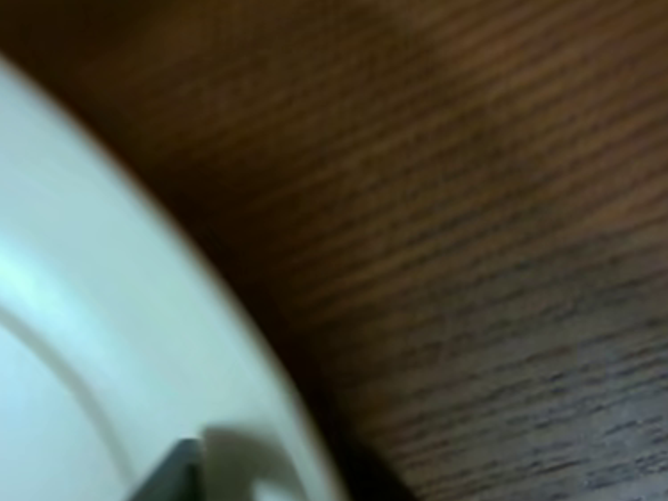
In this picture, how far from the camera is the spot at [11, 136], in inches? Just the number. 3.5
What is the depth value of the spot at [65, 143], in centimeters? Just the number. 9.0
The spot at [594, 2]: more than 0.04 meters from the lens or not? yes
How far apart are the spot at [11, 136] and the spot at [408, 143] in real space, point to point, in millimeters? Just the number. 65
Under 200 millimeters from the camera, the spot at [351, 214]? yes
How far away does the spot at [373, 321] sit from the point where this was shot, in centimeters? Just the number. 9.8
